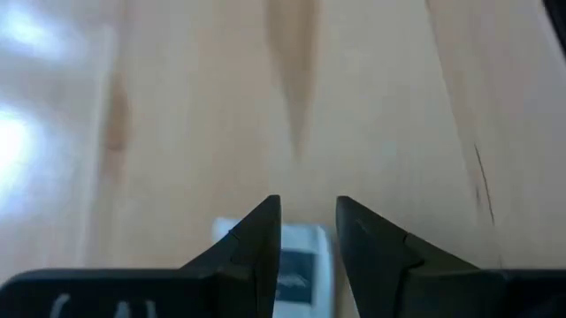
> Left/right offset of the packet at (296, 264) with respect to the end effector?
Left 5 mm
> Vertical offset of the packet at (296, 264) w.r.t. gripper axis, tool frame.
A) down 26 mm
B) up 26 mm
A) down 26 mm
